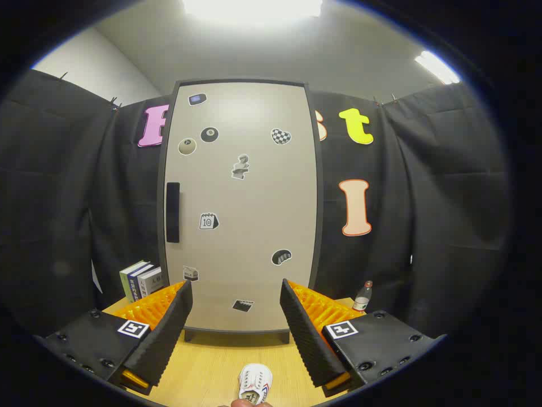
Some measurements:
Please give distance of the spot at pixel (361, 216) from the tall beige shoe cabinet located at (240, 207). Around 70.4 cm.
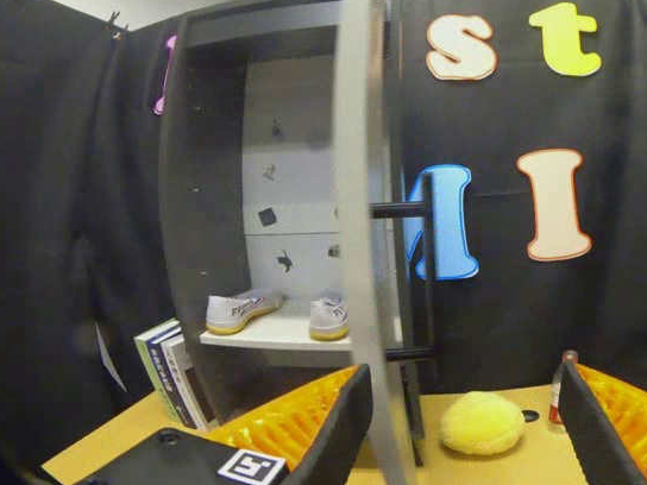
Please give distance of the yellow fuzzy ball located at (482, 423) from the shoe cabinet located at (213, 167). Around 73.7 cm.
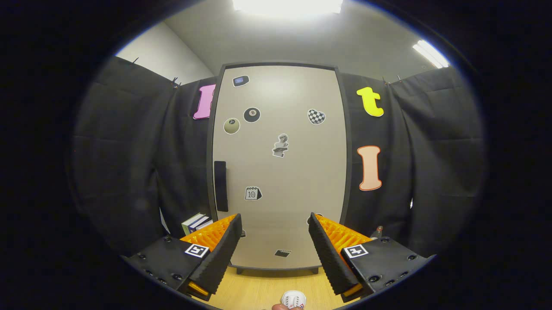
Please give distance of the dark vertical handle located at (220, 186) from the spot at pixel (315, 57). Around 160.3 cm.
